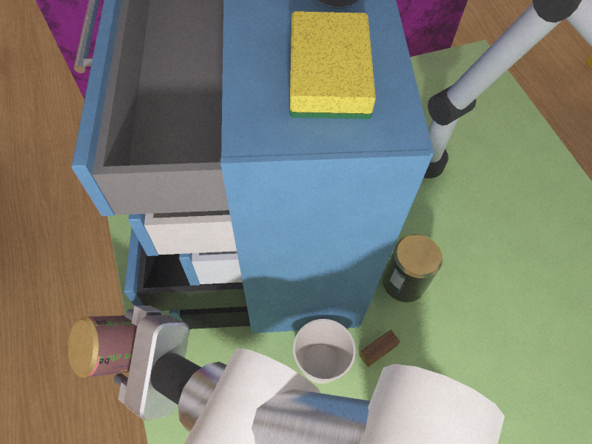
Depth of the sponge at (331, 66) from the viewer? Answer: 16.8 inches, roughly.
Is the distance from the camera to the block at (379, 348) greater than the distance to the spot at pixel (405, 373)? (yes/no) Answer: yes
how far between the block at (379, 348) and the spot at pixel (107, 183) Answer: 19.5 inches
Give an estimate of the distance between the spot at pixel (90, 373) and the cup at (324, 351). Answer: Just about 13.5 inches.
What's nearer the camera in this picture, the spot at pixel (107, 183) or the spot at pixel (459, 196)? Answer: The spot at pixel (107, 183).
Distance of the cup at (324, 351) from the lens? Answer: Approximately 30.8 inches.
